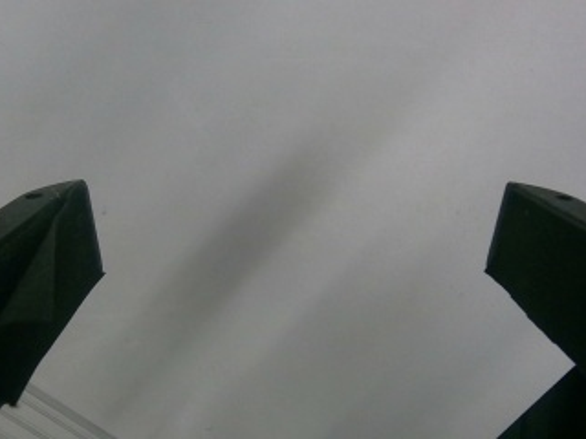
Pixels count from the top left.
The camera depth at the point at (264, 101) is 16 centimetres.
From the lens, the point at (575, 37) is about 17 centimetres away.
In camera coordinates, the point at (8, 130) has a depth of 15 centimetres.
In the depth comparison of the point at (151, 147) and the point at (94, 260), the closer one is the point at (94, 260).
The photo places the point at (129, 293) at a depth of 17 centimetres.
The camera is separated from the point at (209, 331) by 18 centimetres.
The direct distance between the point at (8, 130) and the point at (151, 147) works out to 6 centimetres.
As the crow flies, the point at (209, 331) to the point at (94, 260) is 10 centimetres.
